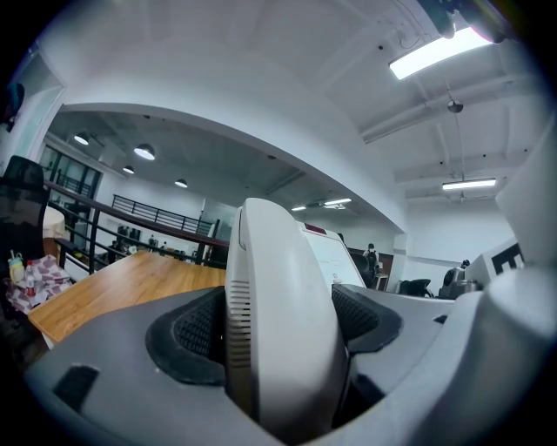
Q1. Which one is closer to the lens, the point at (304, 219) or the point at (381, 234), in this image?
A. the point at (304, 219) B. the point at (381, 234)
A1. B. the point at (381, 234)

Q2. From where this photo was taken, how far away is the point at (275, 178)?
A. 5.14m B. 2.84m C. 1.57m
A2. A. 5.14m

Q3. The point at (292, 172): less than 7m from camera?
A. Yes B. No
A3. A. Yes

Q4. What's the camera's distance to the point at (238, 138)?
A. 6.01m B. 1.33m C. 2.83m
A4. B. 1.33m

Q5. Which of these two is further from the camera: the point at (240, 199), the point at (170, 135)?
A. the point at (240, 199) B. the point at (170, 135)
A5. A. the point at (240, 199)

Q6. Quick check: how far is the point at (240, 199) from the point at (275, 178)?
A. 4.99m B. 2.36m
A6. B. 2.36m

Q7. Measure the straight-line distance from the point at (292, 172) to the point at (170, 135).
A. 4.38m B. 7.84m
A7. A. 4.38m

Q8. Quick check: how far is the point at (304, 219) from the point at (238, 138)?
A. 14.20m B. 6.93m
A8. B. 6.93m

